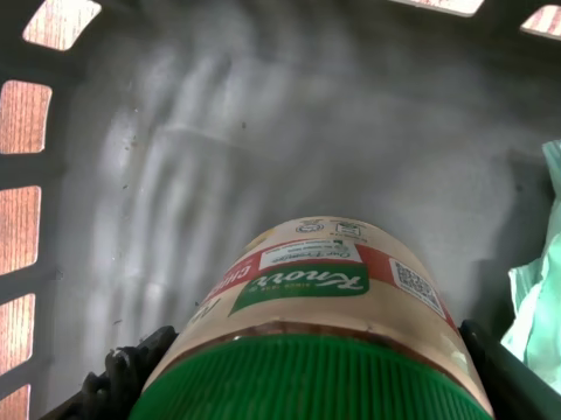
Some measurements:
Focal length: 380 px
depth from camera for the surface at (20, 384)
13.5 cm

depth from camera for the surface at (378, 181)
11.1 cm

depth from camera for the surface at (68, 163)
12.3 cm

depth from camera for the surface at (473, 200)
10.5 cm

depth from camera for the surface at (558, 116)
9.3 cm

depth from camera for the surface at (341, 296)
6.6 cm

